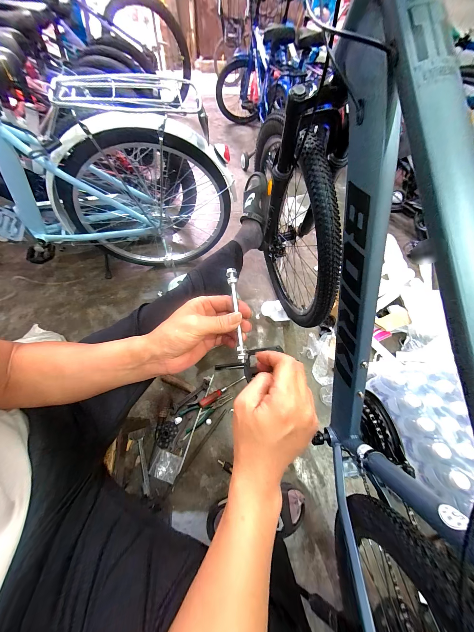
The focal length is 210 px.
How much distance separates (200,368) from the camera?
843 millimetres

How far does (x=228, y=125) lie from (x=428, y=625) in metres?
2.947

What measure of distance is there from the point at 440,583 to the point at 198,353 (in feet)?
1.247

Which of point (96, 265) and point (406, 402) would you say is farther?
point (96, 265)

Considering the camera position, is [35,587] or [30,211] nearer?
[35,587]

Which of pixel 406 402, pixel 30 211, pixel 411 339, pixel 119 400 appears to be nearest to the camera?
pixel 119 400

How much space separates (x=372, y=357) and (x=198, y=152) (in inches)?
38.40

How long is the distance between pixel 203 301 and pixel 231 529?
23.7 centimetres

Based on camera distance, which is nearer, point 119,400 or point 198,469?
point 119,400

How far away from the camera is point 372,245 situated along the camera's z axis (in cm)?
28.6

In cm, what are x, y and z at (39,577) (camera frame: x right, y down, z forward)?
(-22.7, 30.0, 24.6)

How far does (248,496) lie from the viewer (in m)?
0.196

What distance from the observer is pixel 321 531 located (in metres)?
0.623

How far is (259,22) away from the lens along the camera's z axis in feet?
4.716

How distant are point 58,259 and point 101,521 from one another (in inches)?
46.16

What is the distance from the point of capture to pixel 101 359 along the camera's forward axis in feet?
0.915

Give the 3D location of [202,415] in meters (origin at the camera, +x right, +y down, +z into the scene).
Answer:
(-0.119, 0.343, 0.736)

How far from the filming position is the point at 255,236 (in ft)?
2.602

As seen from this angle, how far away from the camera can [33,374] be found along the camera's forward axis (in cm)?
28.1

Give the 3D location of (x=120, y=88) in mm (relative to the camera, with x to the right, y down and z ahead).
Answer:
(-287, -561, 528)

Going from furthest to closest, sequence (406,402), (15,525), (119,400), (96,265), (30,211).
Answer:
(96,265), (30,211), (406,402), (119,400), (15,525)

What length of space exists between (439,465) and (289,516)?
0.417 metres

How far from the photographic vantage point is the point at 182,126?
57.6cm
